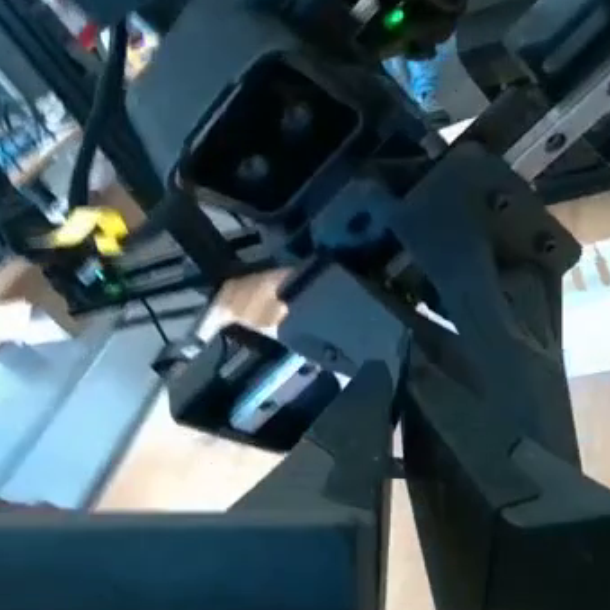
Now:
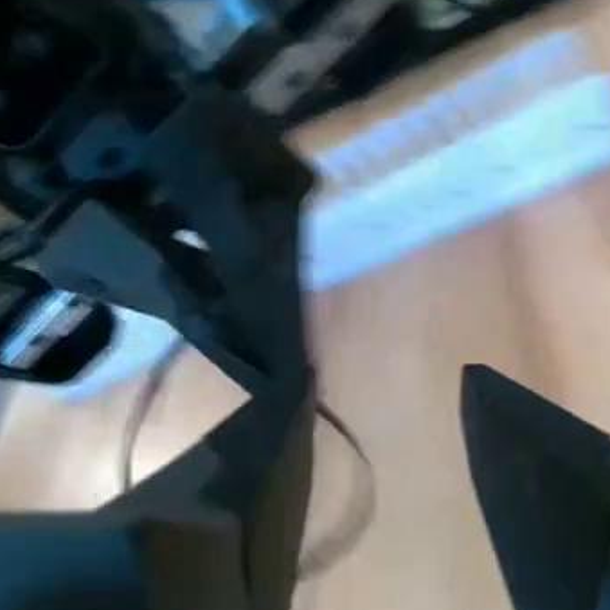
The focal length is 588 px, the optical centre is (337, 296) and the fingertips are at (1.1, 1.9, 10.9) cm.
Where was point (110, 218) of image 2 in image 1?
[357, 285]
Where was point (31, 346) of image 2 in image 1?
[260, 410]
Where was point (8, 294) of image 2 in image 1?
[244, 355]
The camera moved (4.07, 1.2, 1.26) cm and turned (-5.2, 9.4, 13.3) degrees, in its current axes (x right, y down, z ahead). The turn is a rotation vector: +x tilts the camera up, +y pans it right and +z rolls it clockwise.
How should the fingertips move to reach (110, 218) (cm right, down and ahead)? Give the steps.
In image 1: (357, 285)
Lens distortion: small
With the camera's turn undone = (357, 285) rotated by (5.2, -9.4, -13.3) degrees = (251, 238)
Parallax in x = 251 - 110 = 141 px
Pixels from centre = 251 - 337 = -86 px
Depth = (focal length * move right - pixels from centre * move ahead) / parallax = (588 * 4.07 - (-86) * 1.26) / 141 = (2393.16 - (-108.36)) / 141 = 2501.52 / 141 = 17.7 cm
Right of the camera = (x - centre x) * depth / focal length = (110 - 337) * 17.7 / 588 = -6.8 cm
Down from the camera = (y - centre y) * depth / focal length = (218 - 296) * 17.7 / 588 = -2.3 cm
From the fingertips = (right, down, depth) - fingertips = (-6.8, -2.3, 17.7) - (1.1, 1.9, 10.9) = (-7.9, -4.2, 6.8) cm
Between the fingers? no
